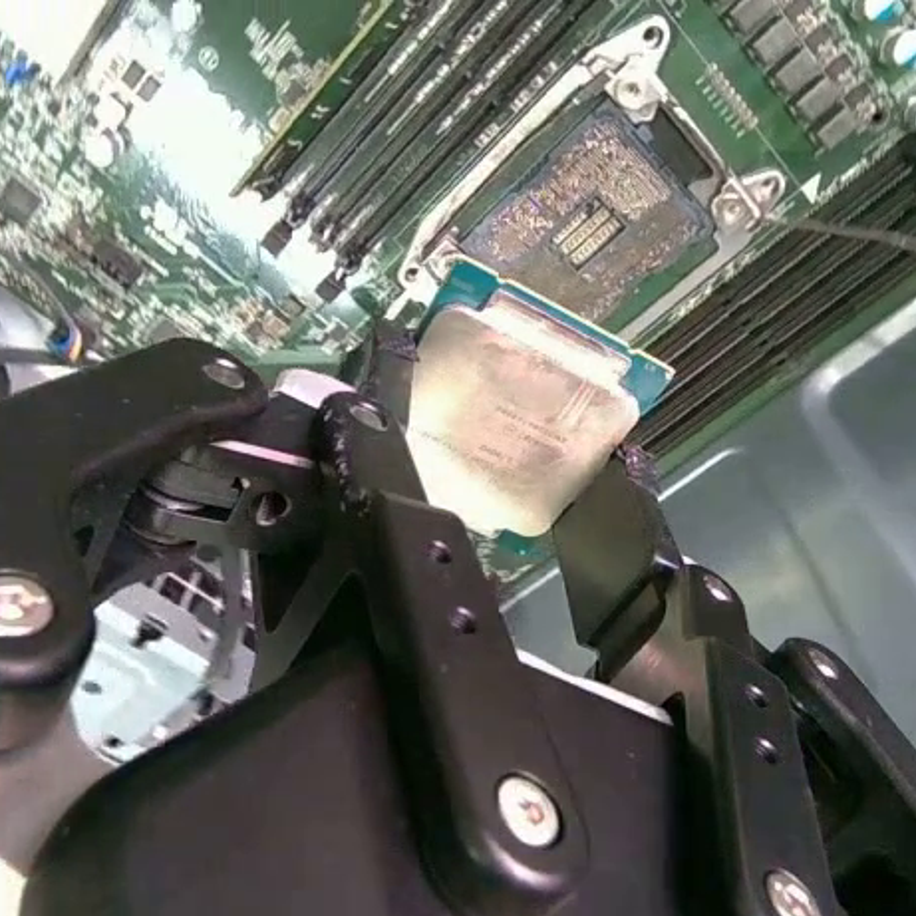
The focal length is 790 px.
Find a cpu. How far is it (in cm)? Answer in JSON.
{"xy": [523, 430], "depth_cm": 14.6}
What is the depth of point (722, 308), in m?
0.251
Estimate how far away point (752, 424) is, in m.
0.275
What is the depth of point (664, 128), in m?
0.220
